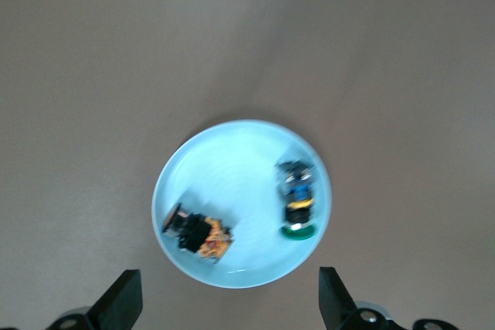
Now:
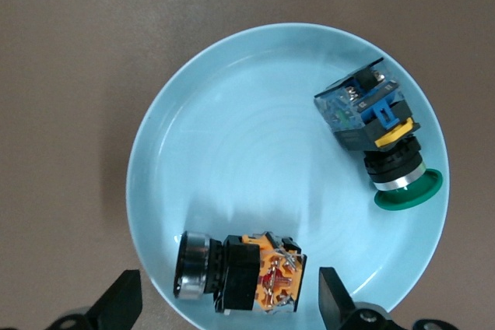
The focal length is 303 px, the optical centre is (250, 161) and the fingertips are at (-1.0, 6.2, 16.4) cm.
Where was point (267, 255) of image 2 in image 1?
[214, 232]
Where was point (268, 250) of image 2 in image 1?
[215, 229]
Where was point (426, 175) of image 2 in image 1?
[310, 227]
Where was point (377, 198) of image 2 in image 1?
[281, 228]
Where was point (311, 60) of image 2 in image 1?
[282, 145]
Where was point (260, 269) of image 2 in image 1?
[207, 237]
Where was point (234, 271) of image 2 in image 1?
[196, 232]
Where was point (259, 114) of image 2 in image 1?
[243, 159]
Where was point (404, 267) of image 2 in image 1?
[279, 267]
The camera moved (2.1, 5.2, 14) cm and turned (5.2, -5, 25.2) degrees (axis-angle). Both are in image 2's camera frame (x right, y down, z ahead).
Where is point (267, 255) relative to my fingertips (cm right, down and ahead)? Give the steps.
Same point in image 1: (214, 232)
Lens distortion: small
Corrected for the turn = (214, 232) rotated by (-5.2, 5, -25.2) degrees = (280, 264)
Parallax in x = 280 - 267 = 13 px
Pixels from centre = 280 - 250 = 30 px
Depth = (focal length * move right - pixels from centre * move ahead) / parallax = (303 * 2.1 - 30 * 14) / 13 = (636.3 - 420) / 13 = 216.3 / 13 = 16.6 cm
Right of the camera = (x - centre x) * depth / focal length = (267 - 250) * 16.6 / 303 = 0.9 cm
Down from the camera = (y - centre y) * depth / focal length = (255 - 161) * 16.6 / 303 = 5.1 cm
Offset = (right, down, depth) - fingertips = (0.9, 5.1, 16.6) - (-1.0, 6.2, 16.4) = (1.9, -1.1, 0.2) cm
Would closing now pinch that exact spot? yes
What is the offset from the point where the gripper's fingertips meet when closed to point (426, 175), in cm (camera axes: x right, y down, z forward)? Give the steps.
Same point in image 1: (310, 227)
Lens distortion: small
Corrected for the turn = (310, 227) rotated by (-5.2, 5, -25.2) degrees = (369, 218)
Parallax in x = 369 - 426 = -57 px
Pixels from centre = 369 - 250 = 119 px
Depth = (focal length * move right - pixels from centre * move ahead) / parallax = (303 * 2.1 - 119 * 14) / (-57) = (636.3 - 1666) / (-57) = -1029.7 / (-57) = 18.1 cm
Right of the camera = (x - centre x) * depth / focal length = (426 - 250) * 18.1 / 303 = 10.5 cm
Down from the camera = (y - centre y) * depth / focal length = (175 - 161) * 18.1 / 303 = 0.8 cm
Offset = (right, down, depth) - fingertips = (10.5, 0.8, 18.1) - (-1.0, 6.2, 16.4) = (11.5, -5.4, 1.7) cm
Would closing now pinch that exact spot? no
